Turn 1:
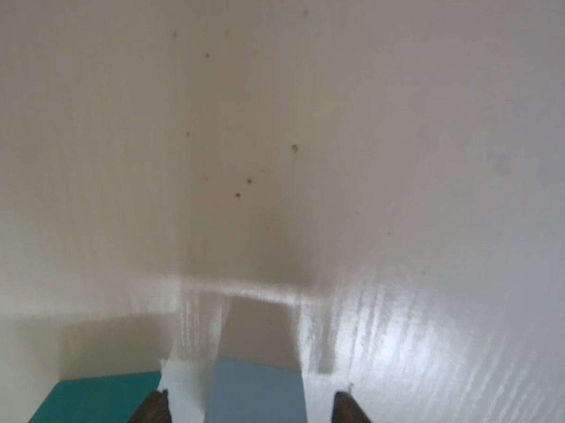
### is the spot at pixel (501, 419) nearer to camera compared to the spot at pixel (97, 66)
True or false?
False.

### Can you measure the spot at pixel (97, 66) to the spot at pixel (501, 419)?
0.158 metres.

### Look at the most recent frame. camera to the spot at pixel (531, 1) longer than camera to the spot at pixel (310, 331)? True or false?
False.

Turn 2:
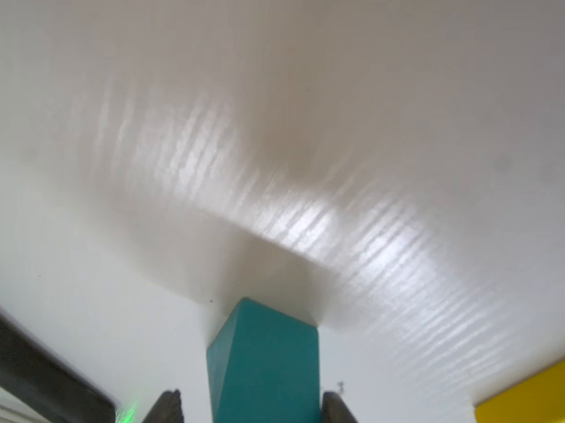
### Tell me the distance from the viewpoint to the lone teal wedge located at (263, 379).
0.085 metres.

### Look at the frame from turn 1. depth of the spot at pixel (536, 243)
0.090 metres.

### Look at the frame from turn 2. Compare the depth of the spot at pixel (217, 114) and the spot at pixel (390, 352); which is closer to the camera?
The spot at pixel (217, 114).

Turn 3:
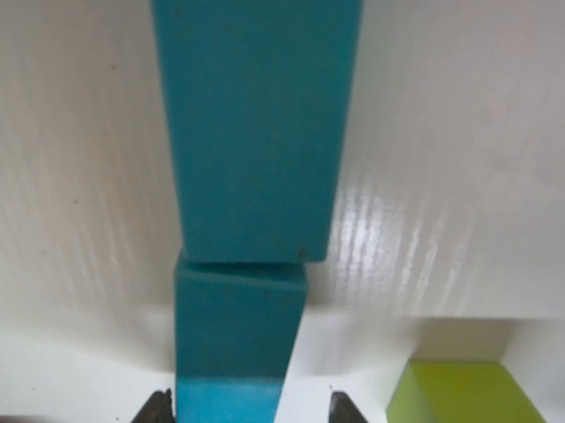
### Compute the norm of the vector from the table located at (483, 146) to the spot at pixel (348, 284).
0.041 metres.

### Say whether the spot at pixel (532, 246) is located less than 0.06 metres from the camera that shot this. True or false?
False.

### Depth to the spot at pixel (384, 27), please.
0.058 metres.

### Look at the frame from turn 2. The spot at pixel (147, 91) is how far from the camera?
0.068 metres.

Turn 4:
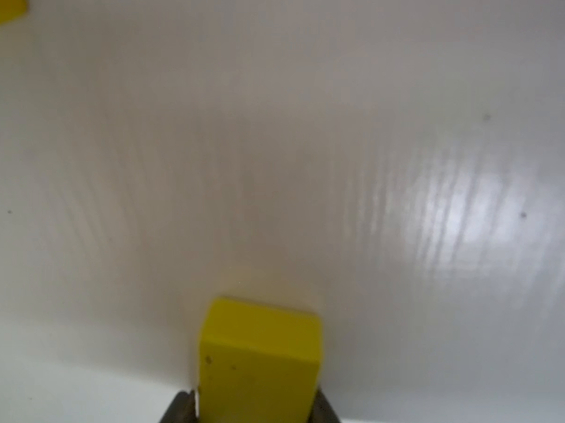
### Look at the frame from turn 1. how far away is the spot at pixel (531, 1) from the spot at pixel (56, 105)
0.108 metres.

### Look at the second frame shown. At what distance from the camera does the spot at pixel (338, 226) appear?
0.084 metres.

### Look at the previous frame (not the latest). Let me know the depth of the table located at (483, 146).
0.070 metres.

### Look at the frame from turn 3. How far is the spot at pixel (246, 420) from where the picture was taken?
0.082 metres.

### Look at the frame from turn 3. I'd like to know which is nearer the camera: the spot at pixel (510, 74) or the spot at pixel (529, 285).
The spot at pixel (510, 74).

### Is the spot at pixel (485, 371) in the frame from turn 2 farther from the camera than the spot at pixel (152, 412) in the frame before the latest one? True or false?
True.

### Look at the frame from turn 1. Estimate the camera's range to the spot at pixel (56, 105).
0.074 metres.

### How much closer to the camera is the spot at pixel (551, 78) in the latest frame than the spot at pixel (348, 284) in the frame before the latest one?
0.029 metres.

